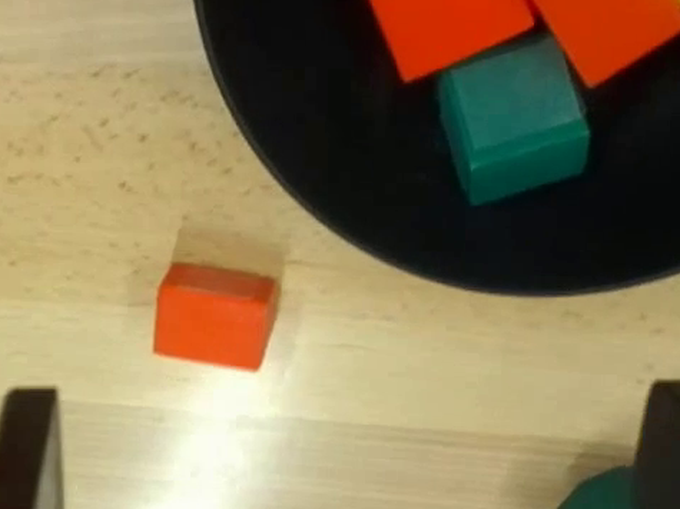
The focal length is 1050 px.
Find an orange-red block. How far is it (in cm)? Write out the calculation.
Position in the image: (219, 303)
Edges: (157, 306), (273, 325)
Size in the image = √((273 − 157)² + (325 − 306)²) = 118 px
Real size ≈ 3.9 cm
Depth = focal length × real size / size in the image = 1050 × 3.9 / 118 = 34.7 cm
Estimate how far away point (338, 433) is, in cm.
38.8
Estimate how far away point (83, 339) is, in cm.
38.8
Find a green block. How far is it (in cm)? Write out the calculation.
Position in the image: (511, 110)
Edges: (492, 51), (534, 186)
Size in the image = √((534 − 492)² + (186 − 51)²) = 141 px
Real size ≈ 3.8 cm
Depth = focal length × real size / size in the image = 1050 × 3.8 / 141 = 28.3 cm
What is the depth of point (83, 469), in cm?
42.0
